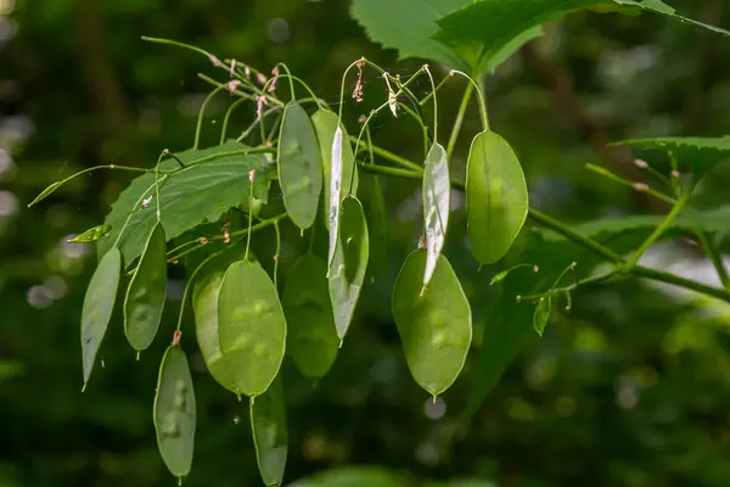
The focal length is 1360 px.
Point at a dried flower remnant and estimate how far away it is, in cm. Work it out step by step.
Location: (391, 96)
Opposite edges: (386, 73), (396, 116)
Size in pixels = √((396 − 386)² + (116 − 73)²) = 44 px
True size ≈ 1.6 cm
Distance = focal length × true size / size in pixels = 1360 × 1.6 / 44 = 49.5 cm
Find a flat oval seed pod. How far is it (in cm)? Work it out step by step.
Location: (436, 206)
Opposite edges: (427, 285), (438, 144)
Size in pixels = √((438 − 427)² + (285 − 144)²) = 141 px
True size ≈ 5.0 cm
Distance = focal length × true size / size in pixels = 1360 × 5.0 / 141 = 48.2 cm
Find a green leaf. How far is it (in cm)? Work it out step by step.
Location: (187, 195)
Opposite edges: (99, 241), (265, 158)
Size in pixels = √((265 − 99)² + (241 − 158)²) = 186 px
True size ≈ 7.5 cm
Distance = focal length × true size / size in pixels = 1360 × 7.5 / 186 = 54.8 cm
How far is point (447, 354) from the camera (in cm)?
49.3
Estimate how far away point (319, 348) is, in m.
0.539
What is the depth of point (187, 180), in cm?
56.0
